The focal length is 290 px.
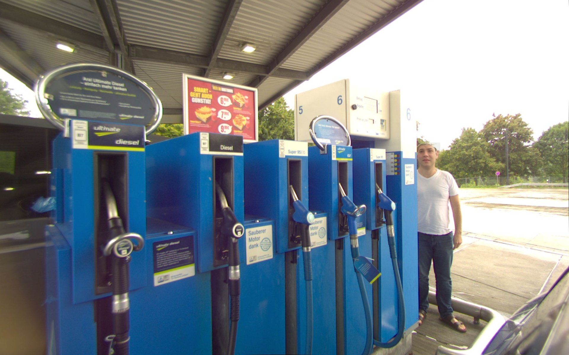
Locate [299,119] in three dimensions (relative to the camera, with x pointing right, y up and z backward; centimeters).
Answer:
(14, 40, -227)

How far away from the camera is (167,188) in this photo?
86.3 inches

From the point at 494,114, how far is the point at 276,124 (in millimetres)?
65418

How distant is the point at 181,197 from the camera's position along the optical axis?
237 cm

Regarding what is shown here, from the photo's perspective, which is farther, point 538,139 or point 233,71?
point 538,139

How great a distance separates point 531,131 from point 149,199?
6175cm

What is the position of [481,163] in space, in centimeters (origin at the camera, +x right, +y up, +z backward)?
(3327, 177, -4873)

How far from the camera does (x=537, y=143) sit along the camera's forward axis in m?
52.1

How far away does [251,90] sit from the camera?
1.56 metres

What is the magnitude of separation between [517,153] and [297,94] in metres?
59.5

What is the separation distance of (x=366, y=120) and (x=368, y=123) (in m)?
0.06

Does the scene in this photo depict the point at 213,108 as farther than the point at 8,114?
No

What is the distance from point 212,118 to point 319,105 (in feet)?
2.95

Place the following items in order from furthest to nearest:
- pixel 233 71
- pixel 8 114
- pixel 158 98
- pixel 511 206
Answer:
pixel 511 206 → pixel 8 114 → pixel 233 71 → pixel 158 98

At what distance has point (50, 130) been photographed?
6.39 feet

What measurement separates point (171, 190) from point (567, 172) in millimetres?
65152

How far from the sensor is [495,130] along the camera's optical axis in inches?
1968

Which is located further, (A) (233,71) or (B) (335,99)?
(B) (335,99)

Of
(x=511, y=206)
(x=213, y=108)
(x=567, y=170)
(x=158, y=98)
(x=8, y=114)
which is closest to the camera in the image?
(x=158, y=98)

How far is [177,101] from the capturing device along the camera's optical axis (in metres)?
1.05

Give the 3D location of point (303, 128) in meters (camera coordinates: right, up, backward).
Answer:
(0.12, 0.23, -1.56)

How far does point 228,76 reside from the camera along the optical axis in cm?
152

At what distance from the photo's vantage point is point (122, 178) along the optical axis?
130cm
